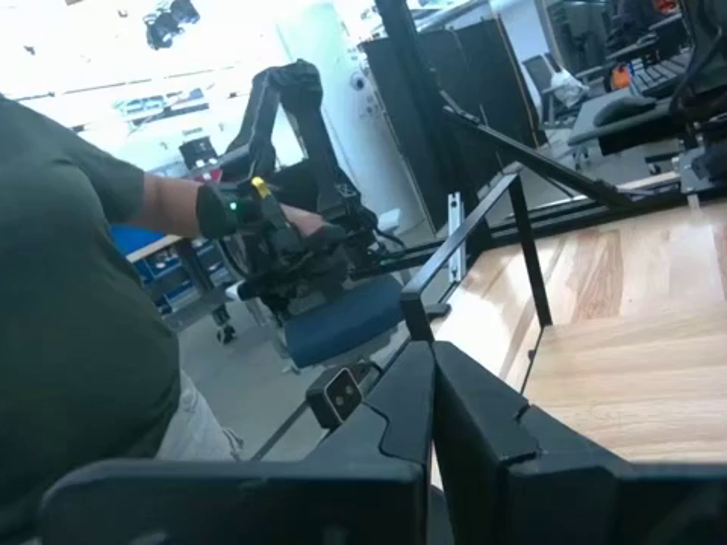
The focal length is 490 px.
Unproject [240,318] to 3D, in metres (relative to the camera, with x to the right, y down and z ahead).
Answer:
(-0.898, 0.338, 3.616)

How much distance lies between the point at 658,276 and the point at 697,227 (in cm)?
11.5

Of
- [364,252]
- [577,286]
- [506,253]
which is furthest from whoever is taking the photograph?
[364,252]

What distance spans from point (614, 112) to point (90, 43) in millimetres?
3259

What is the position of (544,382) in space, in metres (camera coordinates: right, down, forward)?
(0.155, 0.094, 0.414)

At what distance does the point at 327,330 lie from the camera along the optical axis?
5.029 feet

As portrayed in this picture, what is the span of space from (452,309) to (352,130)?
10.487 feet

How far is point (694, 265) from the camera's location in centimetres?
47.8

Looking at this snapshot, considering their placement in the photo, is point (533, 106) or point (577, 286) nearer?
point (577, 286)

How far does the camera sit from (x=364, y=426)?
0.07 metres

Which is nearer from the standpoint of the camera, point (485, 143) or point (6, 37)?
point (485, 143)

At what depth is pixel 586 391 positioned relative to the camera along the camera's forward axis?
38.0 centimetres

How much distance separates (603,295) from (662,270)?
0.07 metres

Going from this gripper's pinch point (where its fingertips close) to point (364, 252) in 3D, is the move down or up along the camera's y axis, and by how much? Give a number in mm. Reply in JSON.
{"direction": "up", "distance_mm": 58}

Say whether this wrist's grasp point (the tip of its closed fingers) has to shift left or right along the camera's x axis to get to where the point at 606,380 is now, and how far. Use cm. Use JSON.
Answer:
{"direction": "right", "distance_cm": 17.9}

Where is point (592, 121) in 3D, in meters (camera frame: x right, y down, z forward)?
(0.493, -0.324, 1.034)

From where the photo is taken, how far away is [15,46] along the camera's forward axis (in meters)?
2.96

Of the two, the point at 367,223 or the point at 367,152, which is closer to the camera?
the point at 367,223

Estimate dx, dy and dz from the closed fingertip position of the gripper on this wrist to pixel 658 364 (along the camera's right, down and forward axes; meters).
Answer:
(0.216, 0.052, 0.263)

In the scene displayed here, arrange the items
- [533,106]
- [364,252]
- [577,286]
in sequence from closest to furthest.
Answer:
[577,286] < [364,252] < [533,106]

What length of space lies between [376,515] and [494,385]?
4.9cm

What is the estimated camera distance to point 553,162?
2.241 feet

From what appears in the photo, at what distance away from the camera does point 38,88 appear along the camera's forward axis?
3041 millimetres

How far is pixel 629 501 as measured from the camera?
0.114 feet

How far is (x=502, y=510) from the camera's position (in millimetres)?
60

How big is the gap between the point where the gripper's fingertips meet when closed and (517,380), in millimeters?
356

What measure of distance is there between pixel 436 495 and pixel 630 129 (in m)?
0.94
